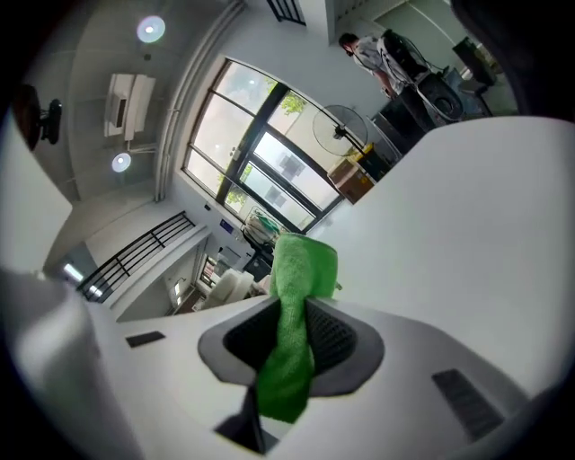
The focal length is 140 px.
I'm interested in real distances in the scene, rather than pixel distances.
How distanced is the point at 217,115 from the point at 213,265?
17.763ft

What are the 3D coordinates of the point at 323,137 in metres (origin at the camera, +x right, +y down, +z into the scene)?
(0.500, -1.498, 1.931)

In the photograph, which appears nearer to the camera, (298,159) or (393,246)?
(393,246)

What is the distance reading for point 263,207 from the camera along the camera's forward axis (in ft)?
11.385

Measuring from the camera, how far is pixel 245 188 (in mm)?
3381

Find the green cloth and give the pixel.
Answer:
[302,265]

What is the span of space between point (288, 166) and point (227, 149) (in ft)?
5.527

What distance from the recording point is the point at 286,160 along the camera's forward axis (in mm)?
2858

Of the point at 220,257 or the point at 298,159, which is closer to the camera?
the point at 298,159

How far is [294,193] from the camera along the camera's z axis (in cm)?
319.2

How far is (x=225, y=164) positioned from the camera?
3200mm

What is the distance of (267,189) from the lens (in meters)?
3.299

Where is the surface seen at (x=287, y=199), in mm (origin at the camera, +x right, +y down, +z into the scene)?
(-128, -743, 3309)

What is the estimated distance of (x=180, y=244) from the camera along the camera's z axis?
313.9 cm

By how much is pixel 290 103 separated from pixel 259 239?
3.161 meters

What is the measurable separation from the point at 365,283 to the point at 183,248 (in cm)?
441.8

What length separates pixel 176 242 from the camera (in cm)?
307.9

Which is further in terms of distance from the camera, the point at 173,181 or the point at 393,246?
the point at 173,181
